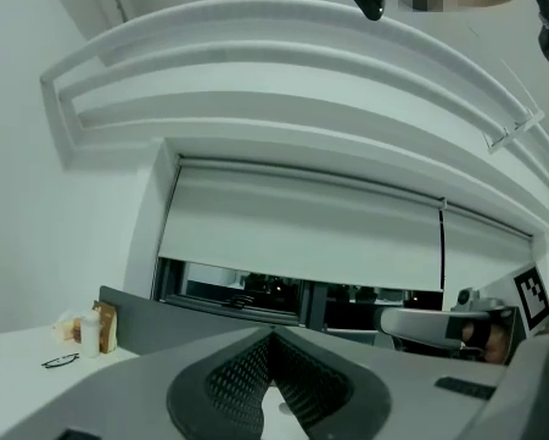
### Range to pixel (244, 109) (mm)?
Somewhere near 903 millimetres.

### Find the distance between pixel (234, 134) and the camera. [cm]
Around 88.9 centimetres.

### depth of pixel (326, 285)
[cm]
About 91.5 centimetres from the camera.

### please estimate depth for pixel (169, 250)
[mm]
Estimated at 924 millimetres.

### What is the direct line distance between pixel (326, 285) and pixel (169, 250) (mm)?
Just about 882 millimetres.

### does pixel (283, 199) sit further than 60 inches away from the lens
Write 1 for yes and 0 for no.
0

